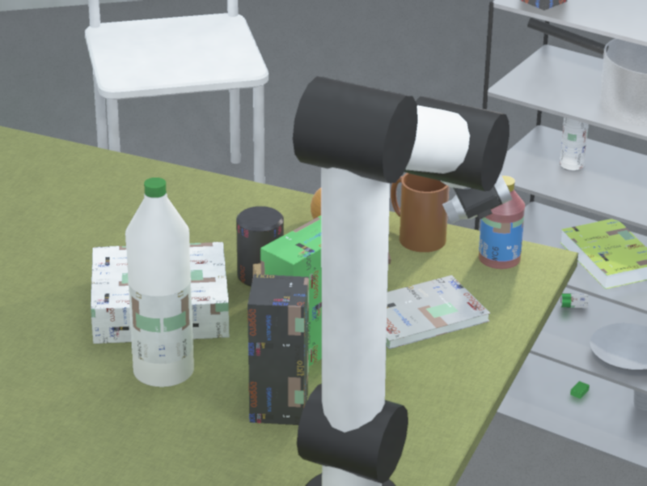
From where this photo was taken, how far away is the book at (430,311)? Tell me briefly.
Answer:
Maybe 2.6 m.
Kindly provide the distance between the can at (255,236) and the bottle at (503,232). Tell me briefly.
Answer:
It's about 0.4 m.
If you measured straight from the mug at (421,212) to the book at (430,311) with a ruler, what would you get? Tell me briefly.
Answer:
0.2 m
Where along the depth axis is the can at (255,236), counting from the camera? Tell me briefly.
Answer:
The camera is 2.6 m from the can at (255,236).
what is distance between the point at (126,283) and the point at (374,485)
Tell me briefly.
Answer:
That's roughly 0.6 m.
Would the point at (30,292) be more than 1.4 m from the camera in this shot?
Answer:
yes
